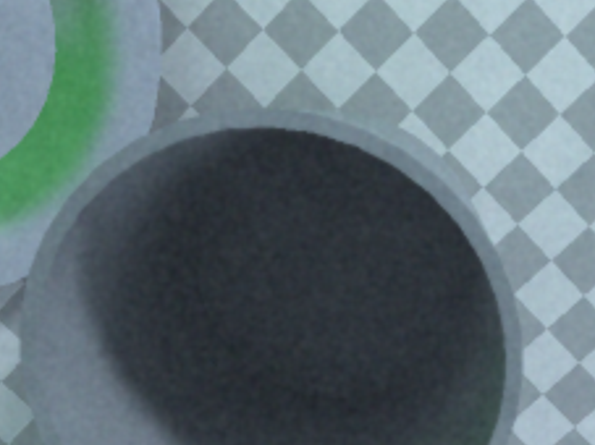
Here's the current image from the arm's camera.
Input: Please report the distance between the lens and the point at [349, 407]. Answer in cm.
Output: 24 centimetres
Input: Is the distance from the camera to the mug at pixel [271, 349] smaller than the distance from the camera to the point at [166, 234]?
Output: No
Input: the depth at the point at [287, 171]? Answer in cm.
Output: 25 centimetres
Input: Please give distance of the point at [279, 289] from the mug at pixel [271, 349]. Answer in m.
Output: 0.02 metres
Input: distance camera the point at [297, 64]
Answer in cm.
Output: 25 centimetres
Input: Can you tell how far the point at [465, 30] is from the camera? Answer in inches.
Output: 9 inches
